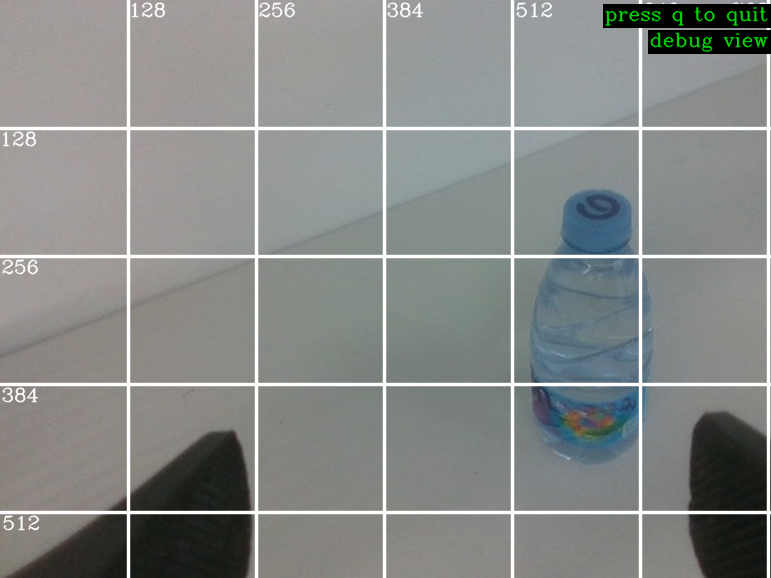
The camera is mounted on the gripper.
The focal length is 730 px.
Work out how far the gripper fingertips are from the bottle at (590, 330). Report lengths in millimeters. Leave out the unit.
231
